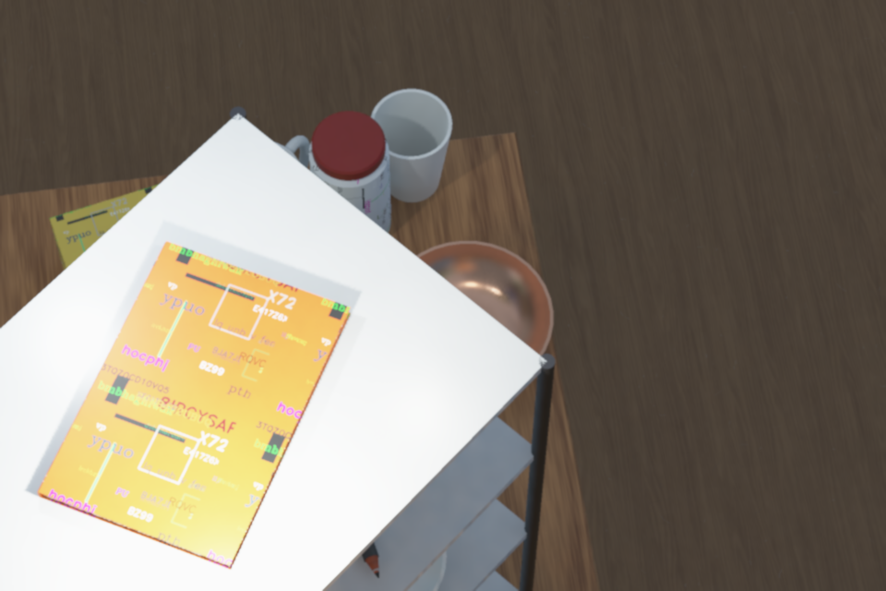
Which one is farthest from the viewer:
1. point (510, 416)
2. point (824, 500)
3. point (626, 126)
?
point (626, 126)

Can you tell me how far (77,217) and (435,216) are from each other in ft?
1.114

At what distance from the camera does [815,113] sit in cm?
356.6

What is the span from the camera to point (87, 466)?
5.868 feet

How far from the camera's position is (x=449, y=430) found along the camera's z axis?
1813 mm

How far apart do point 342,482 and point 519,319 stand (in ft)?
2.014

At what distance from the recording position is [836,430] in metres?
3.344

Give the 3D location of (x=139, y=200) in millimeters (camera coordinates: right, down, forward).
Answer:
(-277, -86, 2354)

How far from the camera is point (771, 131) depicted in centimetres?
355.2

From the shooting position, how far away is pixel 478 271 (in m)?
2.398

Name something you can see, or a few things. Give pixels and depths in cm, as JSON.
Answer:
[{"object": "book", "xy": [196, 404], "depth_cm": 181.1}, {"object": "cup", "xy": [414, 141], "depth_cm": 245.0}]

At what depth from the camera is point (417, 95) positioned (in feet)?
7.845

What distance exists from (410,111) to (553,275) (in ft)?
3.481

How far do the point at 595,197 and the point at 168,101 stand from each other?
0.607 m

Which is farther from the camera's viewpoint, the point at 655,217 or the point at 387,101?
the point at 655,217

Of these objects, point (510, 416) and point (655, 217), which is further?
point (655, 217)

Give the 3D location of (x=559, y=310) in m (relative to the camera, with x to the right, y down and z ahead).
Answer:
(0.155, 0.020, 3.423)

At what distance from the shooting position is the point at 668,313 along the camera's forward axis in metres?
3.422
